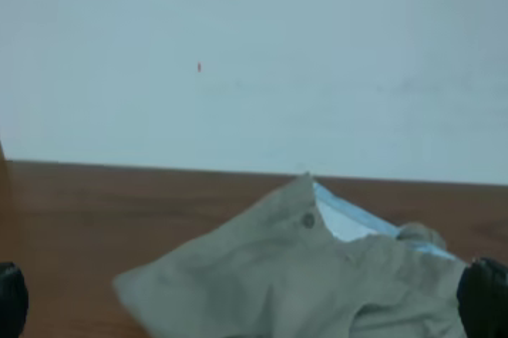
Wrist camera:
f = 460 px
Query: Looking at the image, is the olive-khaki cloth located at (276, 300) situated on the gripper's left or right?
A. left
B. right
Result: B.
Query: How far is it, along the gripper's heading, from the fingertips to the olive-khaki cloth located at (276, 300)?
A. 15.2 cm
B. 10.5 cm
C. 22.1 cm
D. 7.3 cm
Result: C.
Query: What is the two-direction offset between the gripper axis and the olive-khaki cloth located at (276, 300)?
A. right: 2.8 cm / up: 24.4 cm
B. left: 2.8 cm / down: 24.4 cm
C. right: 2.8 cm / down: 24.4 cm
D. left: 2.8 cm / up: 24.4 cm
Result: C.
